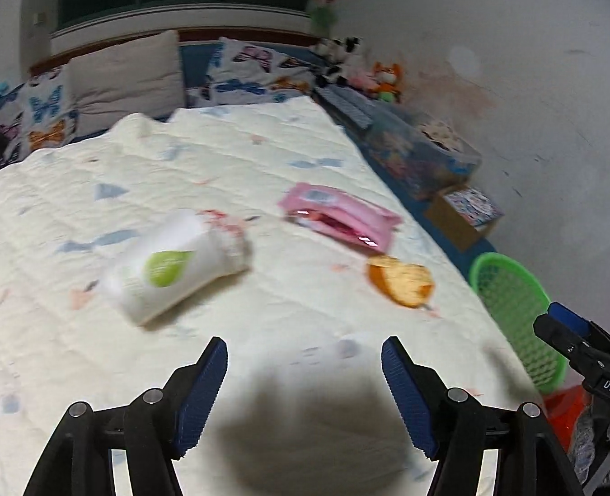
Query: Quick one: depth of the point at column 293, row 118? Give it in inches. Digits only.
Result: 19.5
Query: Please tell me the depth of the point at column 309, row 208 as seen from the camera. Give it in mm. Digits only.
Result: 286
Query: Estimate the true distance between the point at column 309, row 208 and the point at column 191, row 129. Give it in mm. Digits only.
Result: 278
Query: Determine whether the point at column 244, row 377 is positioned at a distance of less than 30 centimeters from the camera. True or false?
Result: True
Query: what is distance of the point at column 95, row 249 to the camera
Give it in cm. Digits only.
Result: 22.3
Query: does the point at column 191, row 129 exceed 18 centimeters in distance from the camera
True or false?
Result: True
